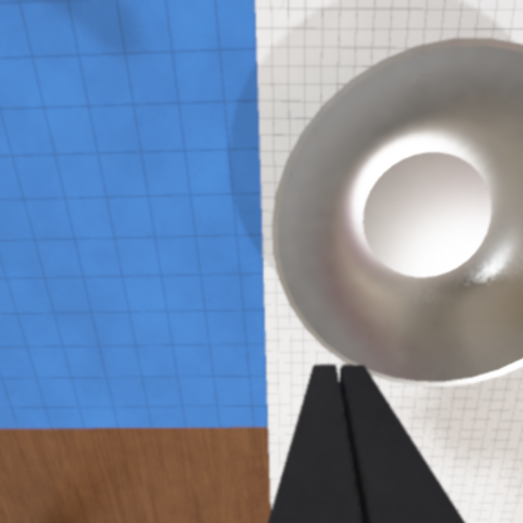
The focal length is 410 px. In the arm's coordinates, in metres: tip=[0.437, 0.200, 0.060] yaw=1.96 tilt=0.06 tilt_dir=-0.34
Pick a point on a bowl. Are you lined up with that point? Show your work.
Bowl: pixel (453, 212)
Going straight down, the gripper lands at: (326, 228)
Offset right in the picture ≈ 0.077 m
Offset up in the picture ≈ 0.009 m
Picture right, in the arm's axes = (cos(yaw), sin(yaw)) = (cos(1.96), sin(1.96)) = (-0.379, 0.925)
Picture up, in the arm's axes = (-sin(yaw), cos(yaw)) = (-0.925, -0.379)
Move = offset right · picture right + offset up · picture up = 0.077 · (-0.379, 0.925) + 0.009 · (-0.925, -0.379) = (-0.038, 0.068) m
Goal = tip + move = (0.437, 0.200) + (-0.038, 0.068) = (0.399, 0.268) m
Length of the move = √((-0.038)² + 0.068²) = 0.078 m
Lined up (within 0.02 m)? 0.078 ≥ 0.02, so no
